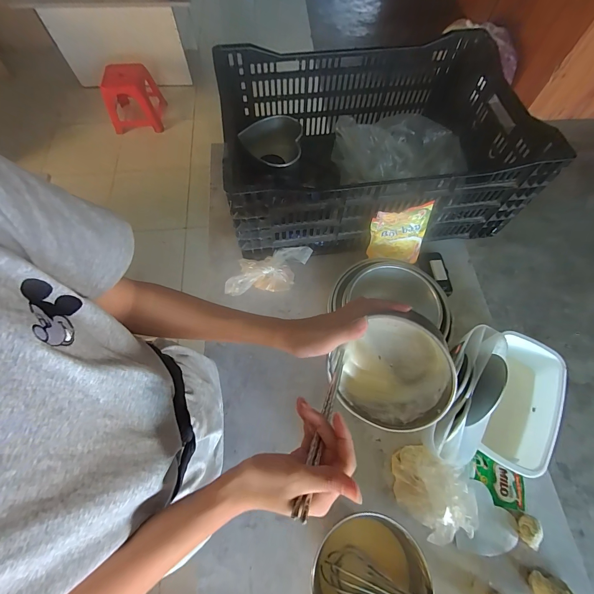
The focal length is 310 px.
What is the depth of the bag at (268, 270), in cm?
64.0
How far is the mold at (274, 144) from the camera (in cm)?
76.2
